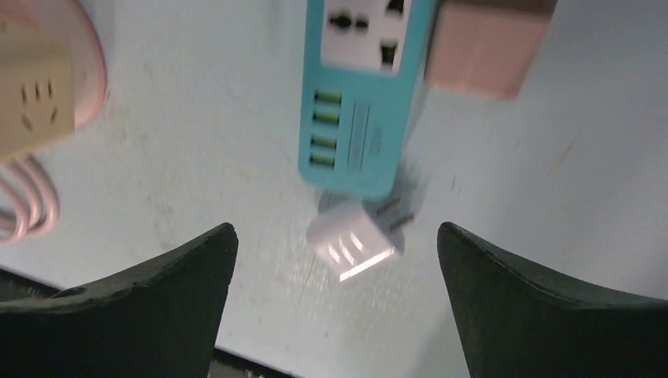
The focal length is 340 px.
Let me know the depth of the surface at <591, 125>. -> 6.3 inches
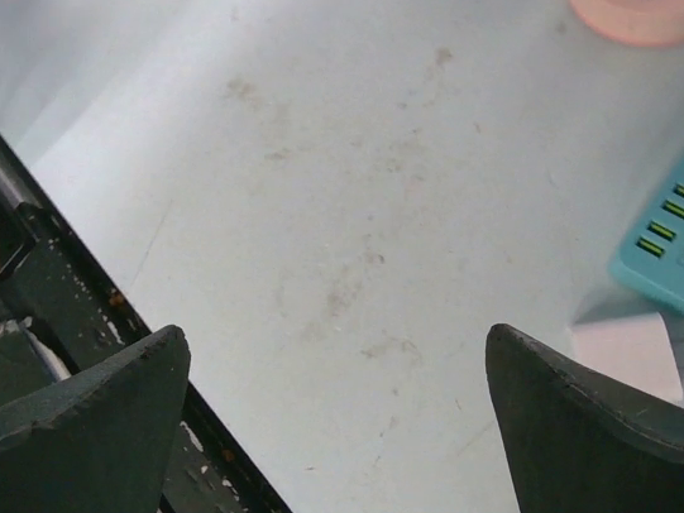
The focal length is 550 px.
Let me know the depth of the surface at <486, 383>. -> 11.7 inches
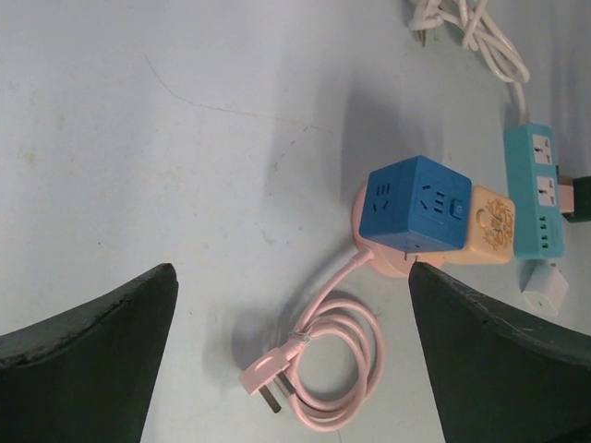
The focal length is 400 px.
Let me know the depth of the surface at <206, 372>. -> 11.4 inches
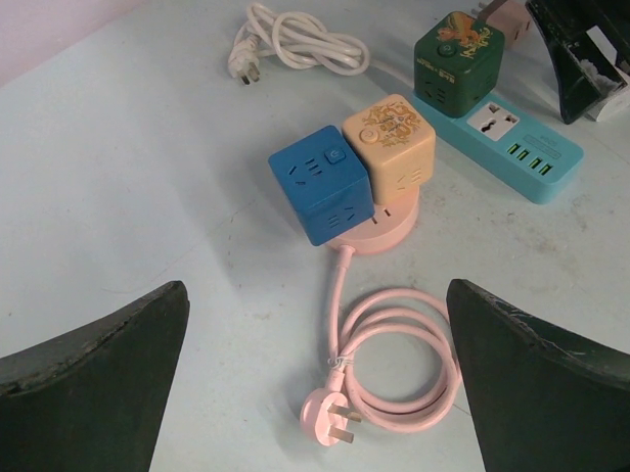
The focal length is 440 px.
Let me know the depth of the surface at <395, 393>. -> 12.8 inches
